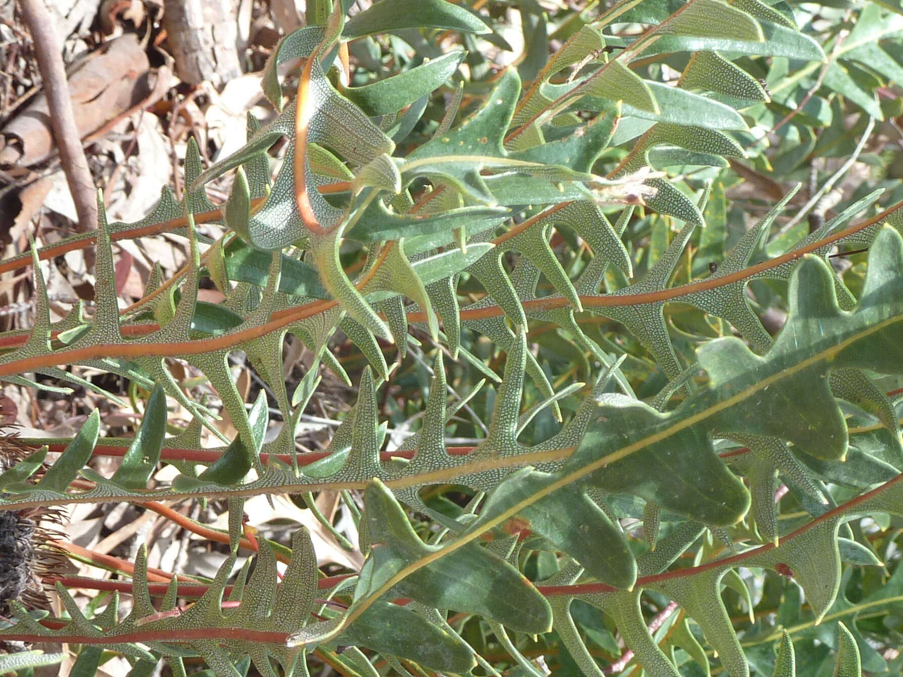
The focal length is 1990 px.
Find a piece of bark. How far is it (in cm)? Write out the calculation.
Position in the image: (89, 97)
Endpoints: (18, 146), (146, 57)
Apparent span = sqrt((146 - 18)^2 + (146 - 57)^2) = 156 px
Physical span: about 5.9 cm
Depth = focal length * physical span / apparent span = 1990 * 5.9 / 156 = 75.3 cm
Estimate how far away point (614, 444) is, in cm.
40.3
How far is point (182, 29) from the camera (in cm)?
78.3
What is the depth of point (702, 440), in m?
0.392
